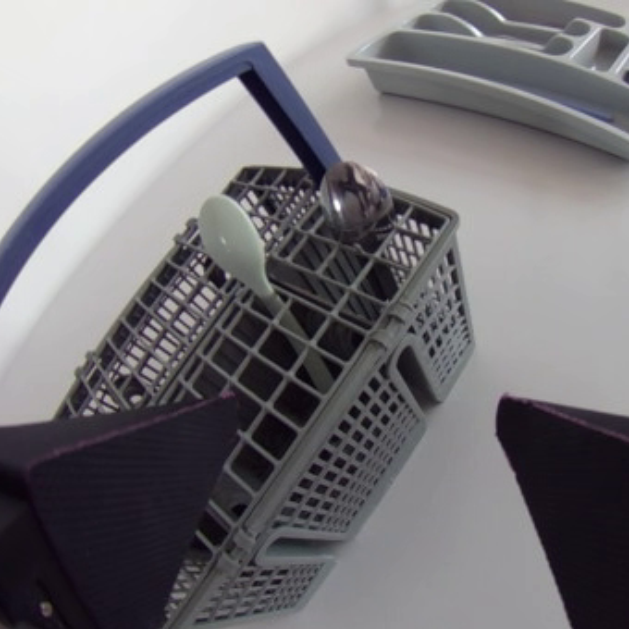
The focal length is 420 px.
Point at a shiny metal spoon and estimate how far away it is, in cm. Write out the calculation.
Pixel: (352, 193)
Edge pixels: (328, 171), (375, 226)
Size in pixels = sqrt((375 - 328)^2 + (226 - 171)^2) = 72 px
Actual size: about 3.1 cm
Distance = focal length * actual size / size in pixels = 420 * 3.1 / 72 = 18.1 cm
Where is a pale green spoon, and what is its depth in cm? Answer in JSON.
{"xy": [234, 243], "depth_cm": 15.4}
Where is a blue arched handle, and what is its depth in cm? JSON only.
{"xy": [80, 171], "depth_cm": 10.8}
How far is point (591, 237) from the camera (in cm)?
28.1
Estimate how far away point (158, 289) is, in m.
0.219
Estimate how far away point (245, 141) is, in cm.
52.0
